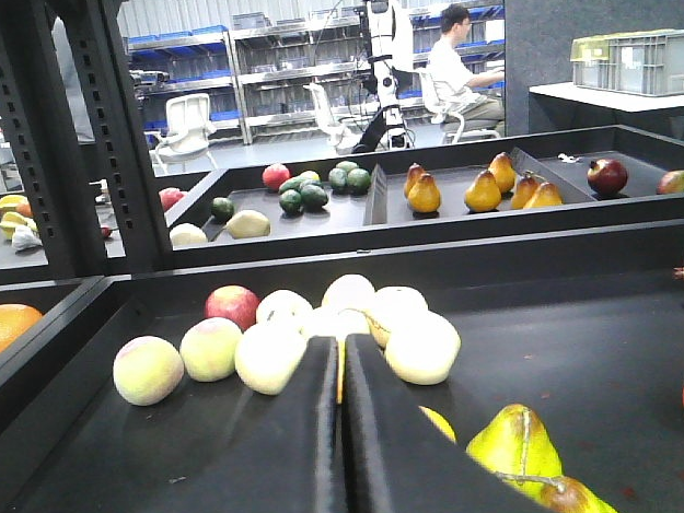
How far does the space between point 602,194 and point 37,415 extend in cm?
110.4

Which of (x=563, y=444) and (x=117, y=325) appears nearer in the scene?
(x=563, y=444)

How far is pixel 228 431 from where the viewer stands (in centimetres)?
58.4

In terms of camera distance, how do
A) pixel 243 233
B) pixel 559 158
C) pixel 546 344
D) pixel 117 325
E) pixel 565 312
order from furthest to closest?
pixel 559 158
pixel 243 233
pixel 117 325
pixel 565 312
pixel 546 344

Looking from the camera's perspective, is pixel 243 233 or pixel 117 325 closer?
pixel 117 325

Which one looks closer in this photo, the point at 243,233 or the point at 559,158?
the point at 243,233

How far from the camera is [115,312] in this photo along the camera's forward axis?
2.752ft

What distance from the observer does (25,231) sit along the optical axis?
1303mm

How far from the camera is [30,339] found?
69.3cm

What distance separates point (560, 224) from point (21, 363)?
2.663 feet

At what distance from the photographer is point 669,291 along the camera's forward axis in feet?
2.492

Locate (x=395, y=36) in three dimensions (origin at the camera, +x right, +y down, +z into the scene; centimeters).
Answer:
(23.1, -95.4, 232.7)

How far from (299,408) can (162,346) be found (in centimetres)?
59.9

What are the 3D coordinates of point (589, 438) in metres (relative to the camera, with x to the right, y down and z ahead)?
(0.228, 0.168, 0.511)

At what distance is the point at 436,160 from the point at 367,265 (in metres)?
0.841

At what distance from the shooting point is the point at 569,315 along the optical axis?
727 millimetres

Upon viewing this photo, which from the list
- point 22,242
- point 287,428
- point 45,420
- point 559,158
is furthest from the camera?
point 559,158

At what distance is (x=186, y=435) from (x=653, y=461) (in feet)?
1.467

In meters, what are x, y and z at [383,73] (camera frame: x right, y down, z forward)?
(0.177, -0.783, 2.299)

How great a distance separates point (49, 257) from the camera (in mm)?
883

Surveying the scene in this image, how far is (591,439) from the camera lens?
510 millimetres

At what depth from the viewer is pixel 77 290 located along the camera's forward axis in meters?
0.835

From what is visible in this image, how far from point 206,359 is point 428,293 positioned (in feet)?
1.160
